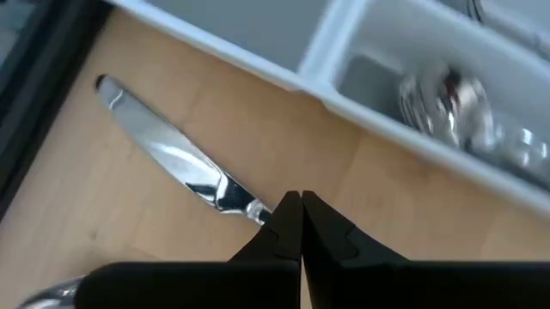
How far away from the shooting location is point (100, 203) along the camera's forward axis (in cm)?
15.3

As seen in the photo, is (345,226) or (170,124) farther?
(170,124)

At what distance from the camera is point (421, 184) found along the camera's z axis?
0.17 metres

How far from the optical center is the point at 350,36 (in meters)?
0.13

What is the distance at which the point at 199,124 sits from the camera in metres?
0.16

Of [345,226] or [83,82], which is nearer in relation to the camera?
[345,226]

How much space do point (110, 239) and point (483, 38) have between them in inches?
8.54

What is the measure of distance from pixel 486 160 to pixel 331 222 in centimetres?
12.7

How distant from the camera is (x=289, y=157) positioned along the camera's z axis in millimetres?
164

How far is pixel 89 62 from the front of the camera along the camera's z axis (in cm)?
15.7

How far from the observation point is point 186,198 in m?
0.16

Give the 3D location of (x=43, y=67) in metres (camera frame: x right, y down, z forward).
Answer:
(-0.122, -0.047, 0.143)

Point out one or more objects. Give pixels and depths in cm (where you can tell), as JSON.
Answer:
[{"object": "tray wall", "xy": [404, 129]}, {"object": "handle", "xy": [253, 209], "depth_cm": 15.8}, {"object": "silver knife", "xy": [172, 159], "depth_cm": 15.7}]

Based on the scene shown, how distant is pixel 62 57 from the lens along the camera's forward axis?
146 millimetres

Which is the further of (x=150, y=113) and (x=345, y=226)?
(x=150, y=113)

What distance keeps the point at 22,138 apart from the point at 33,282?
0.254ft

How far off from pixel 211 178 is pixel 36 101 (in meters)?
0.10

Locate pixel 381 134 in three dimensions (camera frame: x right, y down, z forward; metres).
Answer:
(0.061, -0.014, 0.163)
